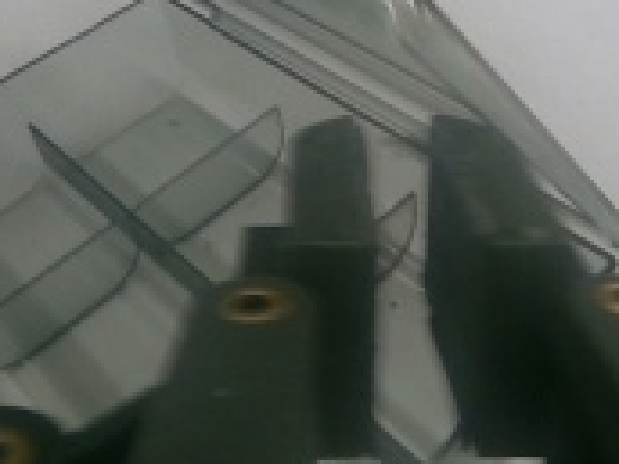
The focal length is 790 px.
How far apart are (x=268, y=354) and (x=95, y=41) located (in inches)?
8.57

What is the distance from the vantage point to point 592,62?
28.6 cm

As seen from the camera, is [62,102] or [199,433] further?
[62,102]

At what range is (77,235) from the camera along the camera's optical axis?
260mm

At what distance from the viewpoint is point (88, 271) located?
0.25 meters

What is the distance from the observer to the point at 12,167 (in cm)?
26.5

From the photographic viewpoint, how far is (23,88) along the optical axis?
25.1 cm

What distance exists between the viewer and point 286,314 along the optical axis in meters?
0.07

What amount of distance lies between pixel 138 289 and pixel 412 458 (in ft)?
0.32

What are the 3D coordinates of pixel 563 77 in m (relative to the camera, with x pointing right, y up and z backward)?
(0.094, 0.057, -0.283)

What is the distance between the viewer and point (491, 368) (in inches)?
3.08

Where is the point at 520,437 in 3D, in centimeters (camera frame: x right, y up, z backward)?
(2.1, -2.1, -8.0)

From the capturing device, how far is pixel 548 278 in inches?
3.05

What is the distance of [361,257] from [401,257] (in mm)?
154

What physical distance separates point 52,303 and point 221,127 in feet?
0.29

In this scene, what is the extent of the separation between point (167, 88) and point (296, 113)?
0.07 m

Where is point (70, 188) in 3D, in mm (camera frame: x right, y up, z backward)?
(-83, 15, -273)

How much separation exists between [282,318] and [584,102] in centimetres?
23.3

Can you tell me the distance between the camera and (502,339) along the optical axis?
7.8 centimetres
